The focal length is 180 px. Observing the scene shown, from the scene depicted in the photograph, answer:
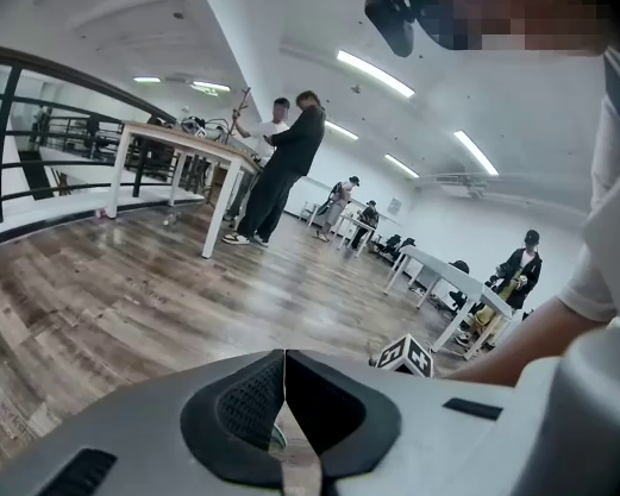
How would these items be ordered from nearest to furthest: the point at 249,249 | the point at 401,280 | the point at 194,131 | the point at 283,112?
1. the point at 194,131
2. the point at 249,249
3. the point at 283,112
4. the point at 401,280

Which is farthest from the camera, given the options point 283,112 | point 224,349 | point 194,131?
point 283,112

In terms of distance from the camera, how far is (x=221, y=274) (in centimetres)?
106.9

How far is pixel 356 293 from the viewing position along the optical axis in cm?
196.8

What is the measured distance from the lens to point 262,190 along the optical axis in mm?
1651

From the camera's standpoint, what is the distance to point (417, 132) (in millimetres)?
4013

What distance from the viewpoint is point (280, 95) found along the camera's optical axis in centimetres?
447.1

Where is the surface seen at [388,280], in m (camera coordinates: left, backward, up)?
(-1.637, -3.625, -0.645)

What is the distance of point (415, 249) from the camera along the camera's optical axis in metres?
2.255

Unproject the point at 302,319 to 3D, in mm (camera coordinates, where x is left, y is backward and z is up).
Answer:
(36, -1039, -431)

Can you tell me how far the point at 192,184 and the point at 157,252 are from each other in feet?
7.699

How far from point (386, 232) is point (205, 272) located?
265.43 inches

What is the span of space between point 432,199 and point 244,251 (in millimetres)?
6798

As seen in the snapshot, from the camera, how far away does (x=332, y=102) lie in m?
4.353

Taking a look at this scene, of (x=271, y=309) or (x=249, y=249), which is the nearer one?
(x=271, y=309)

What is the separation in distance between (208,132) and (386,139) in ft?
18.448

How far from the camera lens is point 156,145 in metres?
2.539

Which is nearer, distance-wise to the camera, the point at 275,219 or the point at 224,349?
the point at 224,349

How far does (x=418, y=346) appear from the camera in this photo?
240mm

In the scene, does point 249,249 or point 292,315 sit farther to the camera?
point 249,249

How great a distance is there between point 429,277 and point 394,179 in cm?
364.0

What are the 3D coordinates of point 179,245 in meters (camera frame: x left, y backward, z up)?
(0.959, -1.123, 0.031)

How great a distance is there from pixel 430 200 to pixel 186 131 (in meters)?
7.250
